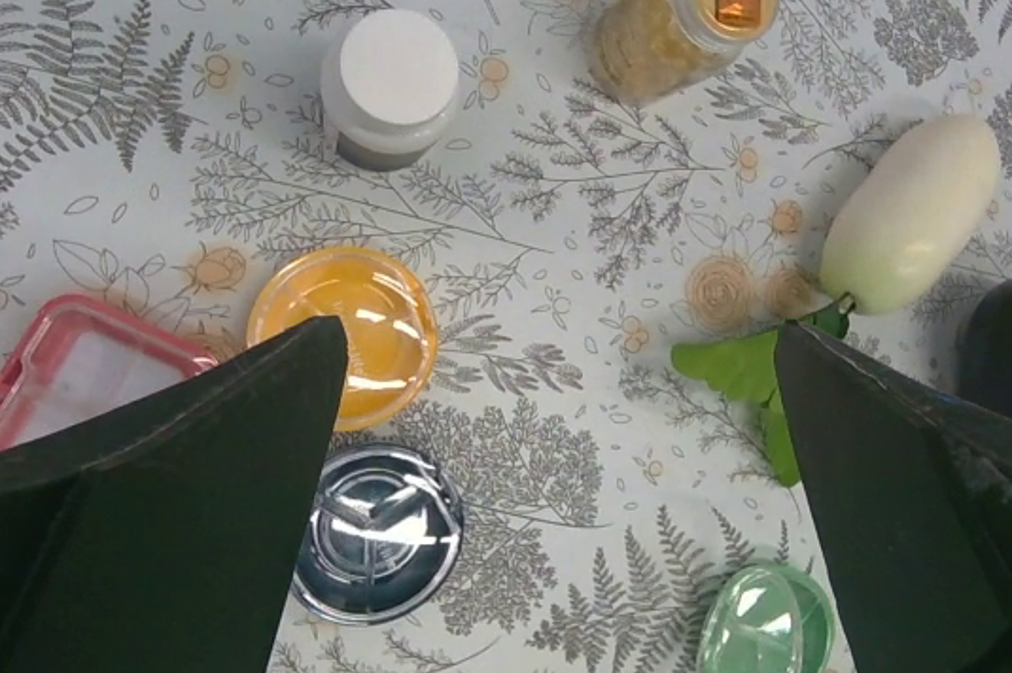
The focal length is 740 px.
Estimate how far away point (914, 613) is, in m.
0.092
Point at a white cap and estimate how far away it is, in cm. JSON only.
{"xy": [390, 76], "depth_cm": 24.0}
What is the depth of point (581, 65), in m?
0.355
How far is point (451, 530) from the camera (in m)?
0.314
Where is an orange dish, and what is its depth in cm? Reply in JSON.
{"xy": [362, 288], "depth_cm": 30.6}
